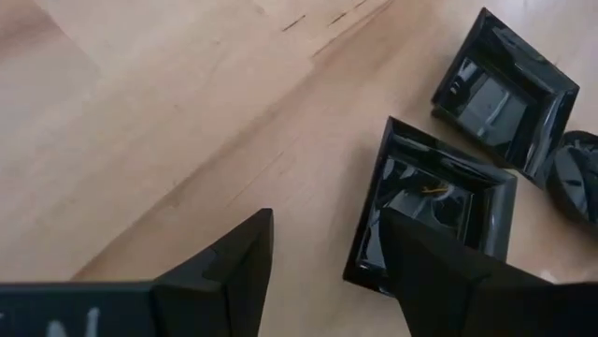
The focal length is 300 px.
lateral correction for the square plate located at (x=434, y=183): right
